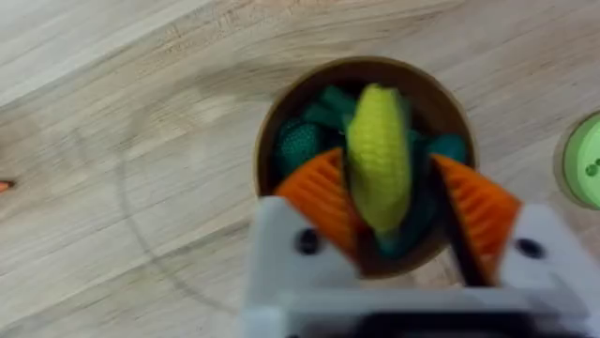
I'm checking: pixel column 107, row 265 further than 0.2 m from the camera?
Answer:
yes
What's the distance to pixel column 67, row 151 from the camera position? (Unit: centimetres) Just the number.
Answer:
27.9
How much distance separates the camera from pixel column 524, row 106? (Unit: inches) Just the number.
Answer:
11.1
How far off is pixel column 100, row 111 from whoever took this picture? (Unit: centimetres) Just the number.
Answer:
27.7
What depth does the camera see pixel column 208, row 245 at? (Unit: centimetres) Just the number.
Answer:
28.0
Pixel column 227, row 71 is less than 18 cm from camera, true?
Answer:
no
